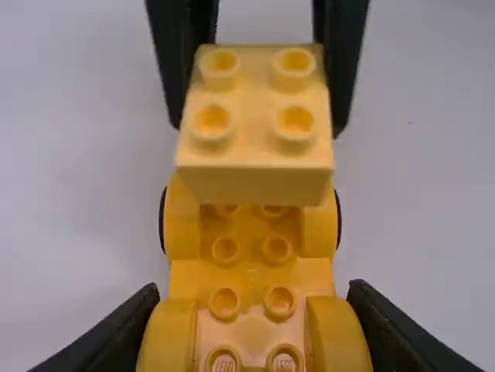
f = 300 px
[request] my fingertips and the pale yellow block located at (255, 139): how far apart?
Options: 105 millimetres | 54 millimetres
[reply] 54 millimetres
